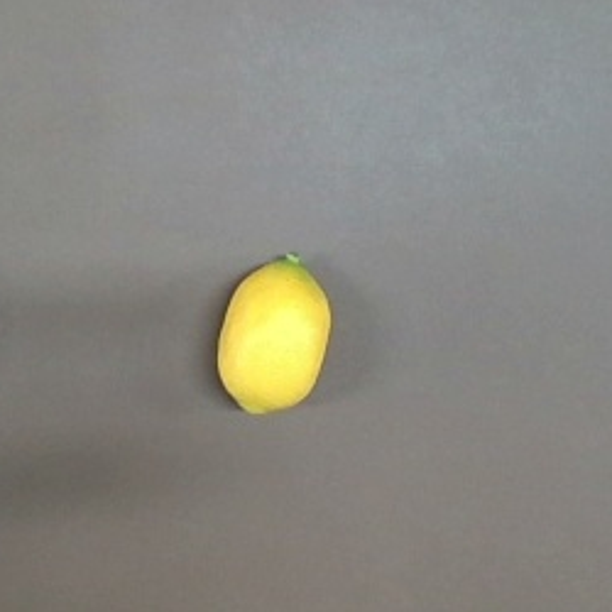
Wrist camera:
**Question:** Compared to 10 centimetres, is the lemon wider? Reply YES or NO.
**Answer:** NO

